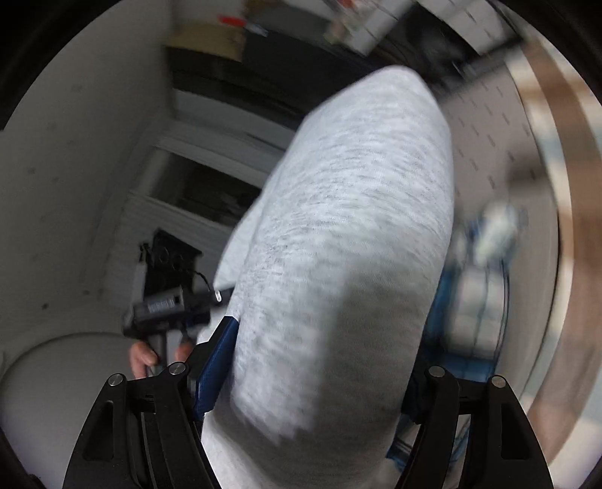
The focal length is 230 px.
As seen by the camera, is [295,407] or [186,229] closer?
[295,407]

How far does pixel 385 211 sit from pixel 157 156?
10.958ft

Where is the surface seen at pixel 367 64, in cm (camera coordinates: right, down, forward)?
(39.1, -126.7, 108.2)

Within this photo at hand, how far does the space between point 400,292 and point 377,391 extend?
3.9 cm

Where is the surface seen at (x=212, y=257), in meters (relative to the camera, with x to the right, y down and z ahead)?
(-1.166, -0.040, 2.718)

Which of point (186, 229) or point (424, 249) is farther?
point (186, 229)

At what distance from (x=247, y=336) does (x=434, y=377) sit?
0.257 feet

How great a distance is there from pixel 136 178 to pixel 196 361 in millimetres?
3319

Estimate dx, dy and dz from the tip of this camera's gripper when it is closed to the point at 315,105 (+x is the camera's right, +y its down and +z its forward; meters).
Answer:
(0.065, -1.351, 1.547)

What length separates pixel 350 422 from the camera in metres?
0.072

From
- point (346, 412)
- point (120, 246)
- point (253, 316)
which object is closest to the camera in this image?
point (346, 412)

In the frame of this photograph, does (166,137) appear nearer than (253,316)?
No

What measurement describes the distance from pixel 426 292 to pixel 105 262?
11.291ft

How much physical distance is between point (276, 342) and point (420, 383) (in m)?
0.059

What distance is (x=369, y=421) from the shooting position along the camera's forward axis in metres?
0.073

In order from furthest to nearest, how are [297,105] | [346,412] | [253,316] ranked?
[297,105] → [253,316] → [346,412]

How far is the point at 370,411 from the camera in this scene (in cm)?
7.3

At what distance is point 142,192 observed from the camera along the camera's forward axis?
2.386m

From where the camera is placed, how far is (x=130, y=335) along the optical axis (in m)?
0.162

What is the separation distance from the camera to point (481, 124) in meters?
0.631

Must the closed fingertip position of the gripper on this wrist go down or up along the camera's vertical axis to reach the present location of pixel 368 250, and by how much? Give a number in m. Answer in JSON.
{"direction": "up", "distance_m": 0.040}

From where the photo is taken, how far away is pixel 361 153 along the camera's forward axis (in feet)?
0.335

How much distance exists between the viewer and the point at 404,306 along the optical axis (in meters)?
0.084

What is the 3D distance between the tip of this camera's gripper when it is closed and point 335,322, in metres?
0.050

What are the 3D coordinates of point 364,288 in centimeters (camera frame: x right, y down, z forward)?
(2.1, 1.0, 8.4)

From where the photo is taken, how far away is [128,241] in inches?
92.49

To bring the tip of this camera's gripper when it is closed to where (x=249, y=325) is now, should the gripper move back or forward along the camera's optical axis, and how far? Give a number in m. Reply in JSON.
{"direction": "back", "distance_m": 0.033}
